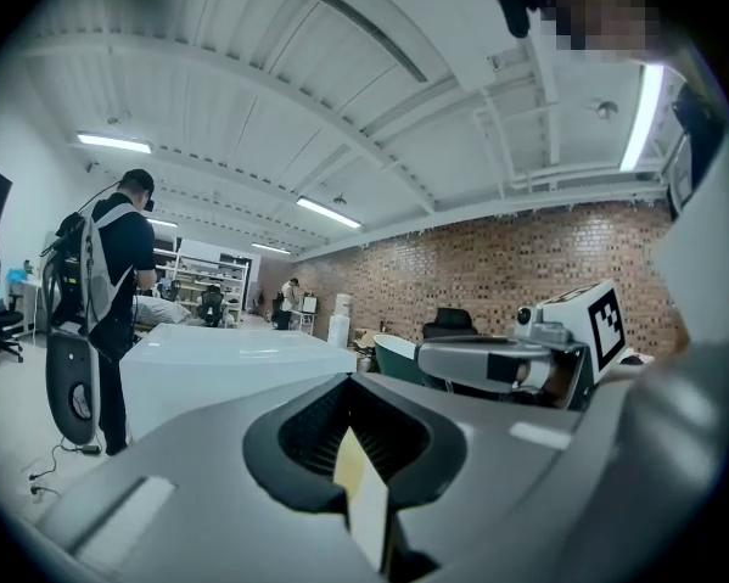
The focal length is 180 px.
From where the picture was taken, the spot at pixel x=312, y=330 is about 497 cm away.
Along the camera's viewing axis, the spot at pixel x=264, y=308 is 554 cm out.
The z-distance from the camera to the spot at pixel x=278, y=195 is 276 cm.
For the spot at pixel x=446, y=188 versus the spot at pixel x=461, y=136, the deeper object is the spot at pixel x=446, y=188.
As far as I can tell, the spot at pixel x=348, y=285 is 421 cm from the camera.
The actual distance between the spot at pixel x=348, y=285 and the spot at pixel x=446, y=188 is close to 277 cm.
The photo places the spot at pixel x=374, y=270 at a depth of 372 cm.
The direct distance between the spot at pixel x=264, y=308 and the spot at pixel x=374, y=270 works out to 403 cm.
